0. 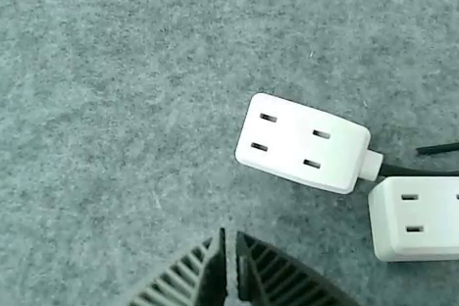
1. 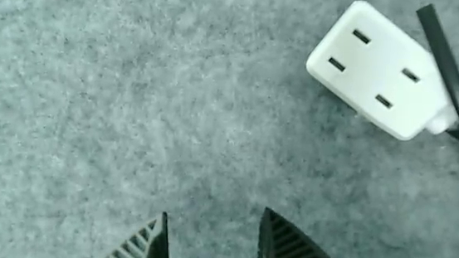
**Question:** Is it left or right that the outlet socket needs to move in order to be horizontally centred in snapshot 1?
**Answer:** Left.

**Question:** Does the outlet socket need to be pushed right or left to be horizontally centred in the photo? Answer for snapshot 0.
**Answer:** Left.

